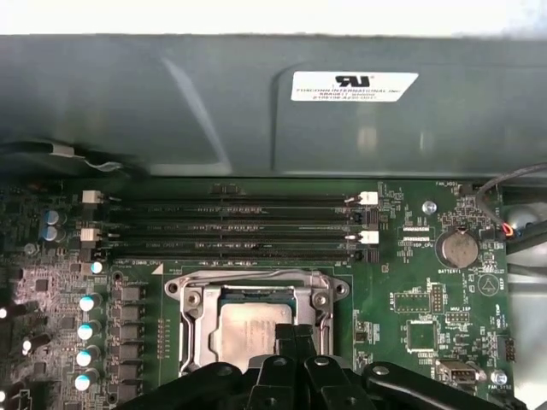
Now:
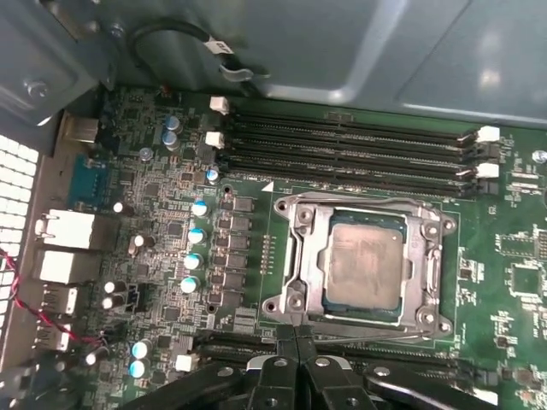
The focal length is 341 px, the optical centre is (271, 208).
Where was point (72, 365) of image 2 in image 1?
out of view
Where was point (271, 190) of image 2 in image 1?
[161, 272]
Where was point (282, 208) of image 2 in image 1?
[173, 291]
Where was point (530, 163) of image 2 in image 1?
[420, 215]
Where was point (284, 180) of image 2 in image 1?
[173, 261]
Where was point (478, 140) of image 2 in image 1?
[361, 202]
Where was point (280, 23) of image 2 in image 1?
[115, 134]
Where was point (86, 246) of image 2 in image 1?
out of view
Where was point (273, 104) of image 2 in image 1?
[156, 183]
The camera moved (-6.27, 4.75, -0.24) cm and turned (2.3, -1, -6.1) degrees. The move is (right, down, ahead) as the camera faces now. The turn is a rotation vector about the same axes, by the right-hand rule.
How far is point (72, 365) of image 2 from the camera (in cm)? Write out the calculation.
Match in image 1: out of view, so can't triangulate
Estimated depth ~ 17.6 cm
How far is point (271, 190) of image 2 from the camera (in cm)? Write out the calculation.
Match in image 1: (161, 272)
Lens distortion: small
Without the rotation = (161, 272) rotated by (-2.3, 1, 6.1) degrees = (160, 274)
Disparity in x = 160 - 271 = -111 px
Pixels from centre = 160 - 271 = -111 px
Depth = (focal length * move right - pixels from centre * move ahead) / disparity = (341 * (-6.27) - (-111) * (-0.24)) / (-111) = (-2138.07 - 26.64) / (-111) = -2164.71 / (-111) = 19.5 cm
